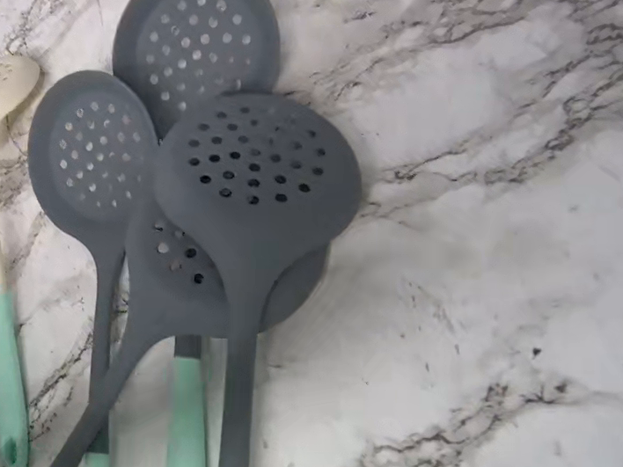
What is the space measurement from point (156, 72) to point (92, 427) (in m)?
0.198

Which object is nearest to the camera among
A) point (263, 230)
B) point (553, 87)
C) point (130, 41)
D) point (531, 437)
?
point (531, 437)

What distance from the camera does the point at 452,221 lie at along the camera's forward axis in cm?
31.2

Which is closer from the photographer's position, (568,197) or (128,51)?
(568,197)

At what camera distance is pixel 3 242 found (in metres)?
0.408

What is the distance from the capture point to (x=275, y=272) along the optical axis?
292 millimetres

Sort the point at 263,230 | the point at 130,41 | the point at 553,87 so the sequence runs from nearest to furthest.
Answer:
the point at 263,230
the point at 553,87
the point at 130,41

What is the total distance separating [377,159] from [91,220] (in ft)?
0.550

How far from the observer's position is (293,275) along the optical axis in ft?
0.987

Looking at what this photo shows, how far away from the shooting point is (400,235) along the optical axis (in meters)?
0.317

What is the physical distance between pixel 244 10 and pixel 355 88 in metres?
0.073

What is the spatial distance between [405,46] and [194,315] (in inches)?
6.94

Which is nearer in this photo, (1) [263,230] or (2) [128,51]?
(1) [263,230]

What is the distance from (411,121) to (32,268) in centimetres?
25.9

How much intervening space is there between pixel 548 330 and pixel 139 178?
0.660 feet

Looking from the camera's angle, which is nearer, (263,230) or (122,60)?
(263,230)

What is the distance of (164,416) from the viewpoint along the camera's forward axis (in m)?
0.323

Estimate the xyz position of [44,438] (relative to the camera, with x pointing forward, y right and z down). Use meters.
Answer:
(0.342, -0.160, 0.120)

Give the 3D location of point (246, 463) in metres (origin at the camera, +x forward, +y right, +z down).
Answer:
(0.287, -0.031, 0.099)

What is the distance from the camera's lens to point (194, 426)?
0.311 metres

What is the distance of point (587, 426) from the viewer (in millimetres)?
274

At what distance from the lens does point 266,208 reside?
0.986 ft

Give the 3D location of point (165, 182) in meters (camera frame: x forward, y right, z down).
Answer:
(0.306, -0.075, -0.025)
